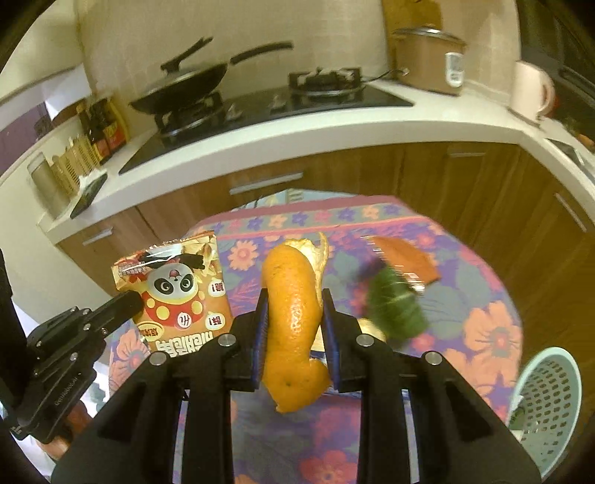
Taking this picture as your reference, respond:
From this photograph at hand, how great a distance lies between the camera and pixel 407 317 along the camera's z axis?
181mm

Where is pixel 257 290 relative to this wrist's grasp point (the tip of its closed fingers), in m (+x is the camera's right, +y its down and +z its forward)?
(-0.053, 0.026, 0.164)

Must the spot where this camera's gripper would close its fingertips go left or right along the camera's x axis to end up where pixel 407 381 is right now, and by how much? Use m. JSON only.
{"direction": "right", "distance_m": 0.036}

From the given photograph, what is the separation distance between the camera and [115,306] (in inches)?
4.55

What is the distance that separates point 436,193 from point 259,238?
0.475m

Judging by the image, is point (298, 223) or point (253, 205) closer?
point (298, 223)

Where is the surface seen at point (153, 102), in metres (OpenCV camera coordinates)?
(-0.372, -0.360, 0.425)

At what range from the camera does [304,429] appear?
17.1cm

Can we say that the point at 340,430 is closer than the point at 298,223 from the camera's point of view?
Yes

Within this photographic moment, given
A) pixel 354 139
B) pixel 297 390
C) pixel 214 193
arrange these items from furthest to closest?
pixel 214 193
pixel 354 139
pixel 297 390

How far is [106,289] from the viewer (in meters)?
0.594

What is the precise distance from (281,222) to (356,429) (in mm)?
307

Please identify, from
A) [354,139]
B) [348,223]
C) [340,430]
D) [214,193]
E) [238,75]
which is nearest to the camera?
[340,430]

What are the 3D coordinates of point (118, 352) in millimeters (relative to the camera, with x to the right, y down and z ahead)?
(-285, 176, 250)

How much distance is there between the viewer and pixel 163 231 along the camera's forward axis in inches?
18.81

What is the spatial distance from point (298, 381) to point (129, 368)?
31.2 cm

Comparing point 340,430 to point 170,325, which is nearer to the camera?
point 170,325

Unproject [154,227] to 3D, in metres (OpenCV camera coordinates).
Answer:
(-0.332, -0.035, 0.462)

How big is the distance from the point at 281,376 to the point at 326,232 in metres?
0.266

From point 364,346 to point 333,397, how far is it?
0.168 m

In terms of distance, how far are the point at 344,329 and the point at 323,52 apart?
97.0cm

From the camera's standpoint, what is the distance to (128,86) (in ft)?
1.907

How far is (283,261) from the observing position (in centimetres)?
11.5

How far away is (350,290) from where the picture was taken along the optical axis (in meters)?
0.268

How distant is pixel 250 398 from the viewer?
200mm

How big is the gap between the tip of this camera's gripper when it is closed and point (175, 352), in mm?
105

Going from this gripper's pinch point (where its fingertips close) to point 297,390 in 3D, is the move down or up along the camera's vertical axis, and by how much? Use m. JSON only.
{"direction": "down", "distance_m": 0.029}
